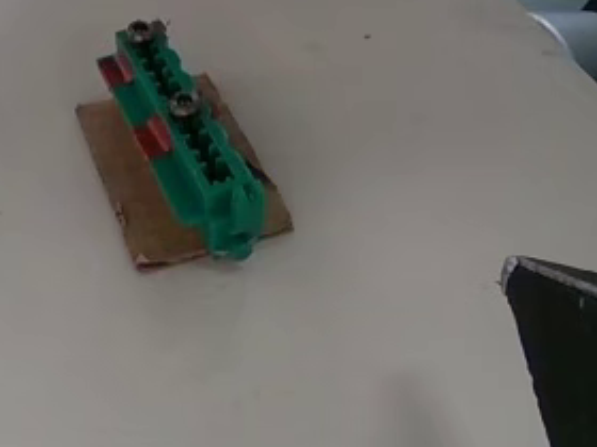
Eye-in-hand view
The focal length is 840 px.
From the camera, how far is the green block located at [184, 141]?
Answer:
5.3 inches
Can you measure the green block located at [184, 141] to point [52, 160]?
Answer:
1.2 inches
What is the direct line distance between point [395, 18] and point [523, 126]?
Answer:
1.5 inches
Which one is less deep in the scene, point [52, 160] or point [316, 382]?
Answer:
point [316, 382]
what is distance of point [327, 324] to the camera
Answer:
5.2 inches
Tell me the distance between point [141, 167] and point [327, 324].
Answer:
1.7 inches
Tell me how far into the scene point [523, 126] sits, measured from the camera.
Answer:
6.4 inches
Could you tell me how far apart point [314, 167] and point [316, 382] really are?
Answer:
1.7 inches
